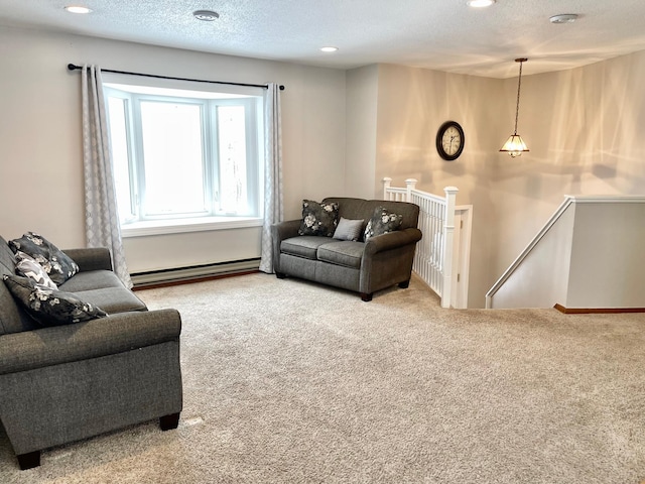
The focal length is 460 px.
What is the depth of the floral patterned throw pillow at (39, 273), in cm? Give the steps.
Edge pixels: (15, 263), (57, 285)
Physical size ≈ 27.1 cm
Size in the image = √((57 - 15)² + (285 - 263)²) = 47 px
Distance = focal length × physical size / size in the image = 460 × 27.1 / 47 = 265.2 cm
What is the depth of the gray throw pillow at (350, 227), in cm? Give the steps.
Edge pixels: (335, 229), (362, 228)
Physical size ≈ 29.3 cm
Size in the image = √((362 - 335)² + (229 - 228)²) = 27 px
Distance = focal length × physical size / size in the image = 460 × 29.3 / 27 = 499.2 cm
